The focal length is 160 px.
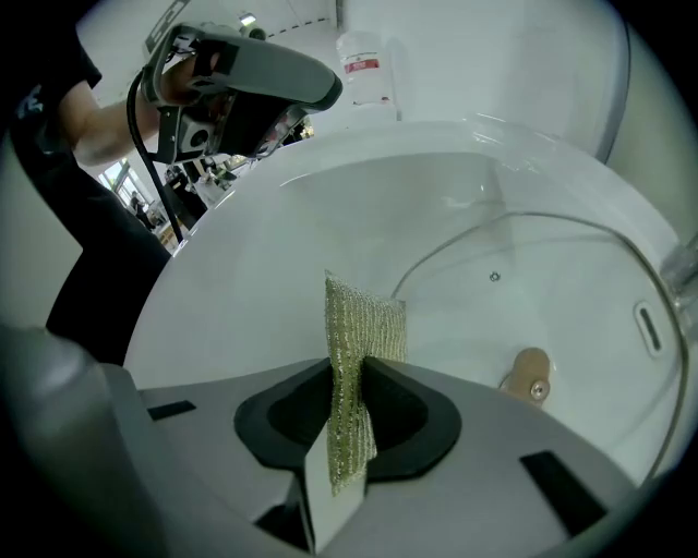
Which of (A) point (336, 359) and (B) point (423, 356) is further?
(B) point (423, 356)

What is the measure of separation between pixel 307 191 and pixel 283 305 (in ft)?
0.505

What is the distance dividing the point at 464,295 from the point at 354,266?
0.150 metres

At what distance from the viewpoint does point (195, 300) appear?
120 millimetres

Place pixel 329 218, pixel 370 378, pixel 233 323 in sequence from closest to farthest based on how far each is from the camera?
pixel 370 378 → pixel 233 323 → pixel 329 218

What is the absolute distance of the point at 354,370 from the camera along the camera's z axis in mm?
99

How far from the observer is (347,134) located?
0.288 m

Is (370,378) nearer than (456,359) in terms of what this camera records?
Yes

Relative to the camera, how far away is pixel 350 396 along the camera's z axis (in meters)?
0.094

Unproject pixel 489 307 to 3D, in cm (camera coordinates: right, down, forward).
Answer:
(17.5, 3.8, 16.9)

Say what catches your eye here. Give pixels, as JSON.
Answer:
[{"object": "lid", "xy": [546, 293]}, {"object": "plastic bottle", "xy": [370, 72]}]

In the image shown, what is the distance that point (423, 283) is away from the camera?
0.205 meters

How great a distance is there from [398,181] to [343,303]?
0.191 metres

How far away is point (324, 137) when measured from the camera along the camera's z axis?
11.73 inches

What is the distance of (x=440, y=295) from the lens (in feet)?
0.633

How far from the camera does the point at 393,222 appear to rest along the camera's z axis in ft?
0.758

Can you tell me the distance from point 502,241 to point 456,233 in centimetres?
7.3

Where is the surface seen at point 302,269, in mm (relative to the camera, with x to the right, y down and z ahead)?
(-55, -9, 189)
